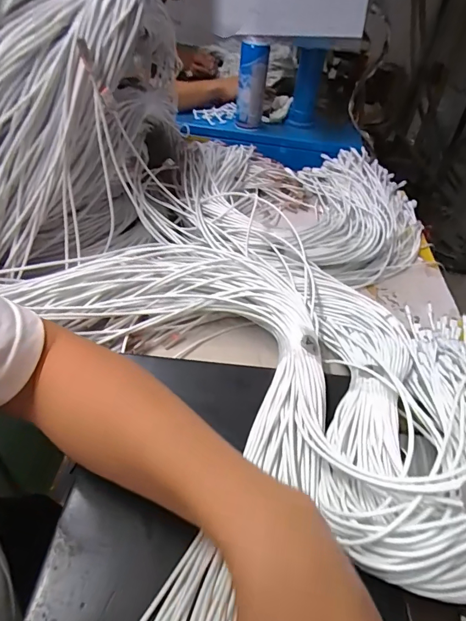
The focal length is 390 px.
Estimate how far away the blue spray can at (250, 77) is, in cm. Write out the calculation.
Edges: (256, 38), (246, 128)
True span ≈ 20.1 cm
Span in the image = √((256 - 246)² + (128 - 38)²) = 91 px
Distance from the camera = focal length · true span / span in the image = 390 · 20.1 / 91 = 86.1 cm
